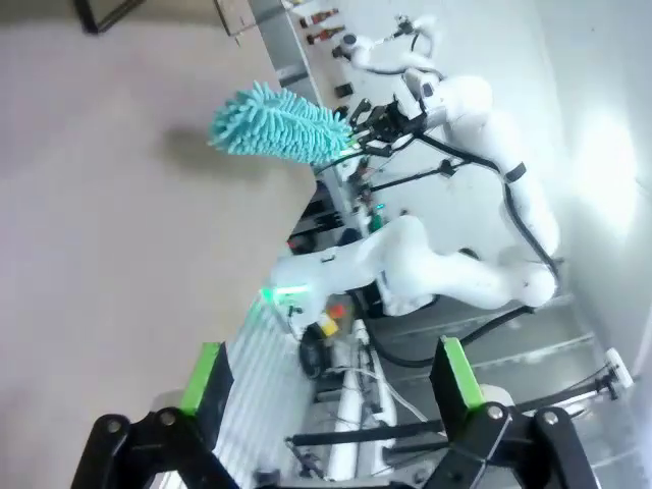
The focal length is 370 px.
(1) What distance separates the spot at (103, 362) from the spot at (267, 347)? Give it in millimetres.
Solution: 575mm
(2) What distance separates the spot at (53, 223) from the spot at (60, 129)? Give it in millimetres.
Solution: 93mm
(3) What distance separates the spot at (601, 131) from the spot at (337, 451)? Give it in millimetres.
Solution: 2910mm
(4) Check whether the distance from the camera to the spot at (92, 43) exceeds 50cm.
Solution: no
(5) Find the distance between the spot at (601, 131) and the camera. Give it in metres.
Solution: 2.218m
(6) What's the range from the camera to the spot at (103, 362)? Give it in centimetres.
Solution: 27.3cm
